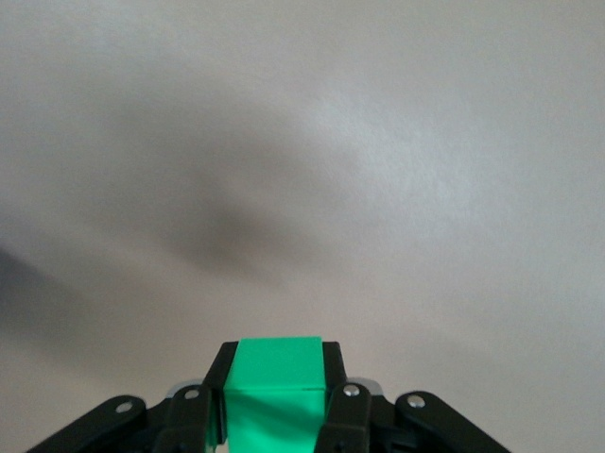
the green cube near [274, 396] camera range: 4.7 inches.
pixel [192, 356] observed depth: 12.9 inches.
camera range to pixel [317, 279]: 12.1 inches.
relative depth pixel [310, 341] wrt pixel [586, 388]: -6.6 inches.
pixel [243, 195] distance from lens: 11.6 inches.
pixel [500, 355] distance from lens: 12.3 inches.
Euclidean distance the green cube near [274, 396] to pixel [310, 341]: 1.3 inches.
